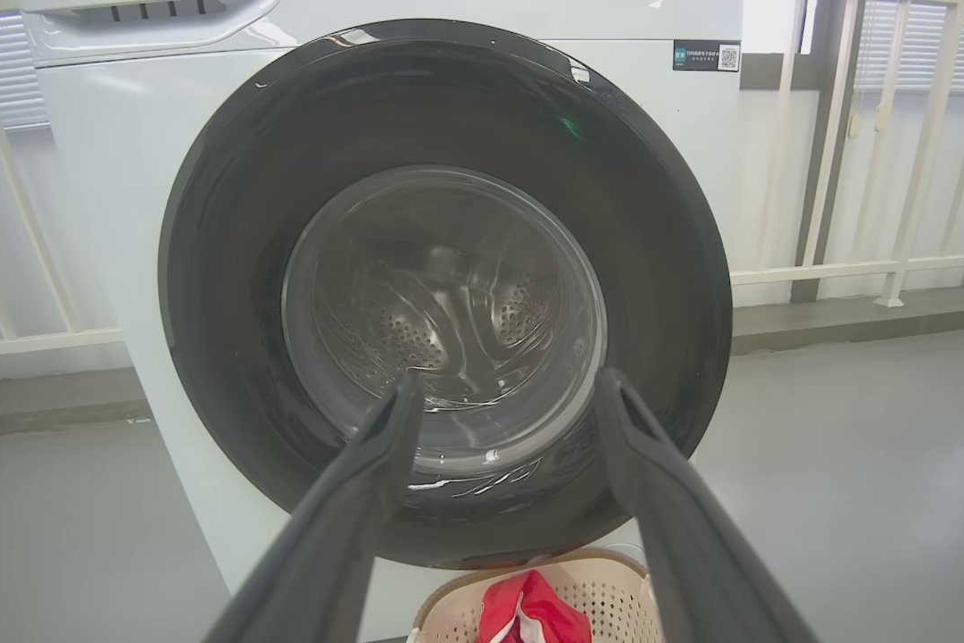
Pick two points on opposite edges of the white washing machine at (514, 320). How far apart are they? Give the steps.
Real size ~ 52.3 cm
Edge pixels: (119, 320), (729, 320)
Size in pixels = 729 - 119 = 610 px
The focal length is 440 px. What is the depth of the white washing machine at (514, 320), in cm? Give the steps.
Distance = focal length * real size / size in pixels = 440 * 52.3 / 610 = 37.7 cm
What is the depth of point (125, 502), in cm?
89.9
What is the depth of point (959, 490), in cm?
76.2
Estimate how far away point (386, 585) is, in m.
0.528
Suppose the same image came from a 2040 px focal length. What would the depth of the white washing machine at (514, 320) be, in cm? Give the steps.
Distance = focal length * real size / size in pixels = 2040 * 52.3 / 610 = 174.9 cm
